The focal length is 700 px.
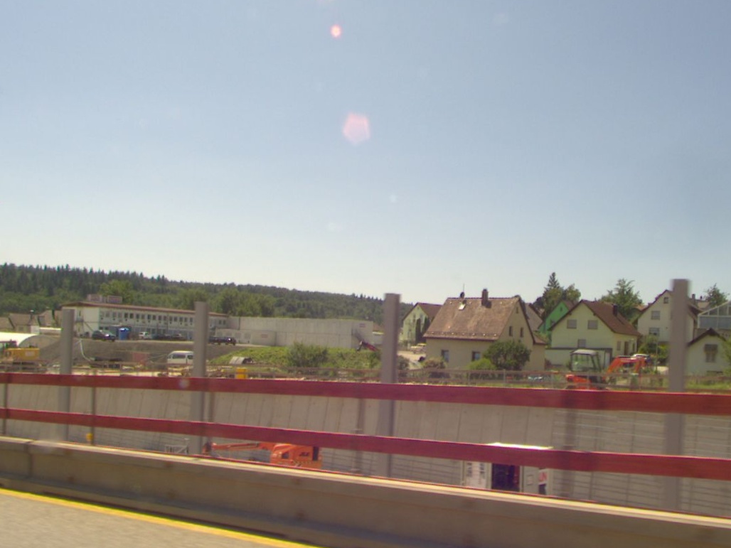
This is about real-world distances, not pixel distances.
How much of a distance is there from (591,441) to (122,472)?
27944mm

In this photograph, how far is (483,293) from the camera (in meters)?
75.0

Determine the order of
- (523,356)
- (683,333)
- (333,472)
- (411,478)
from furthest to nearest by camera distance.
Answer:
1. (523,356)
2. (333,472)
3. (411,478)
4. (683,333)

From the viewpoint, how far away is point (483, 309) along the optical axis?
74454 millimetres

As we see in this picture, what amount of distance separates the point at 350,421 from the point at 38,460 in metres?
32.1

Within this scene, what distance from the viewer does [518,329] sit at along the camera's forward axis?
241 ft

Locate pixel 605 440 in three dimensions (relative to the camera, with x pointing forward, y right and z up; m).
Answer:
(30.72, 10.92, -7.25)

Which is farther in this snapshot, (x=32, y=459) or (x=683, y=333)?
(x=683, y=333)

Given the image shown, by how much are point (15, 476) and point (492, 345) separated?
59.0 meters

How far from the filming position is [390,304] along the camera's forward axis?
1274 centimetres

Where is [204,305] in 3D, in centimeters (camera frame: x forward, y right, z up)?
(1558, -353, -70)

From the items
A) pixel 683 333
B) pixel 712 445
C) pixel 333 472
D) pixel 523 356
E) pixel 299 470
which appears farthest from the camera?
pixel 523 356

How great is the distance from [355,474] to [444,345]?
3736 centimetres

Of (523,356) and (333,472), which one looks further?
(523,356)

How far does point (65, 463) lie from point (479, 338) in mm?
65195

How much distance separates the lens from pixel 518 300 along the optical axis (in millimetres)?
73016

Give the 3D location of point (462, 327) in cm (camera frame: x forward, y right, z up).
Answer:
(7366, 1039, -550)

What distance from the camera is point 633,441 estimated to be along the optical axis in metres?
30.0

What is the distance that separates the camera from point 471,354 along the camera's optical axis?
71.6 meters

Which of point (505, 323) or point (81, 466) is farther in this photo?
point (505, 323)

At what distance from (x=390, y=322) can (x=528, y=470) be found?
1395 cm

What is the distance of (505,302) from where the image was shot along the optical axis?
73.6 m

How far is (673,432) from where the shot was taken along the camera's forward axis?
31.9 ft
